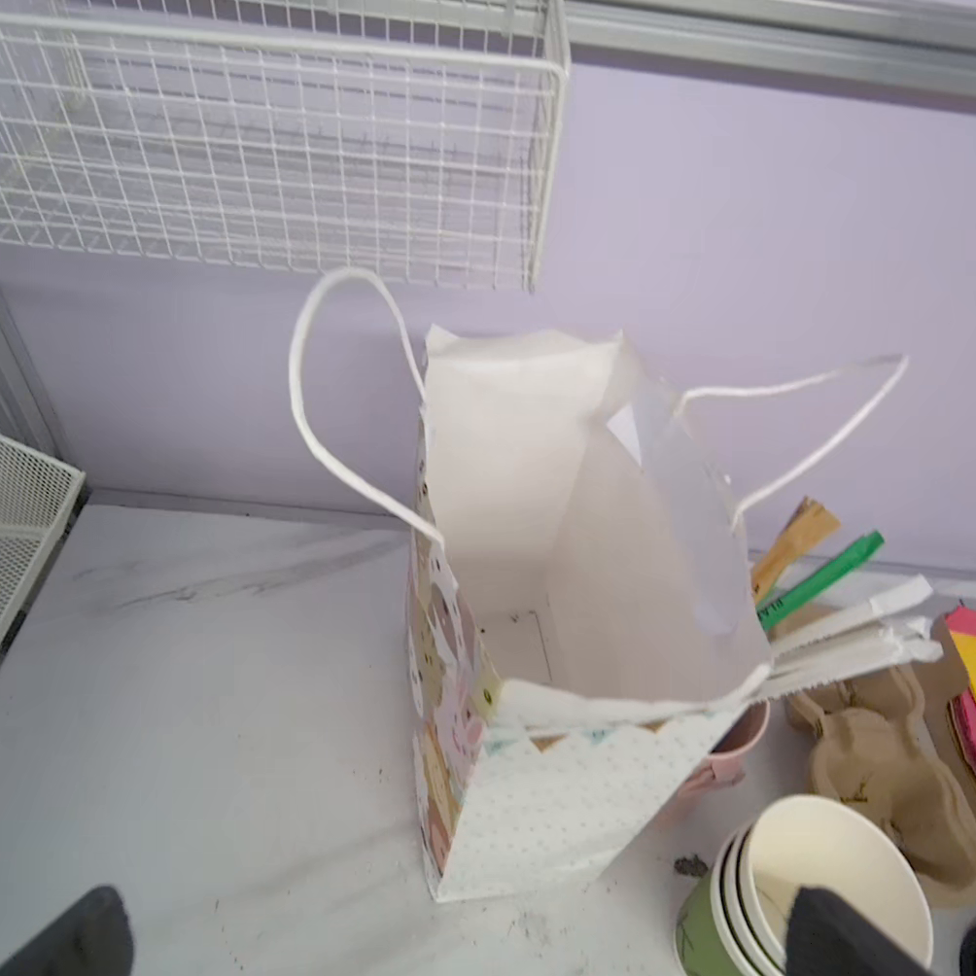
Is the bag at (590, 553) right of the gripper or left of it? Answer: Right
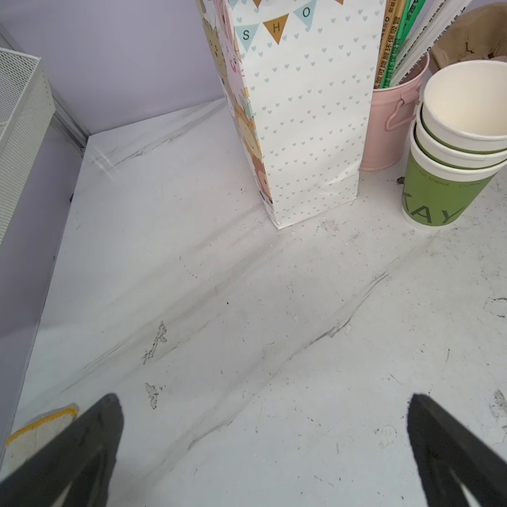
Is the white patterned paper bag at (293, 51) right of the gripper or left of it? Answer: Right
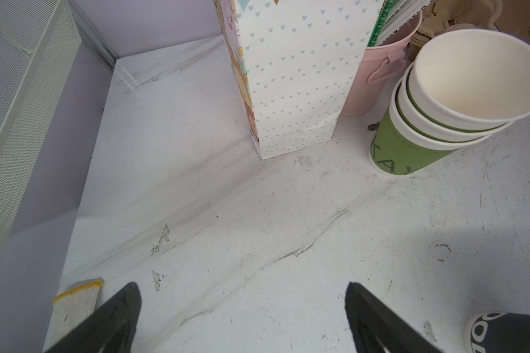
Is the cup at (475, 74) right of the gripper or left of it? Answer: Right
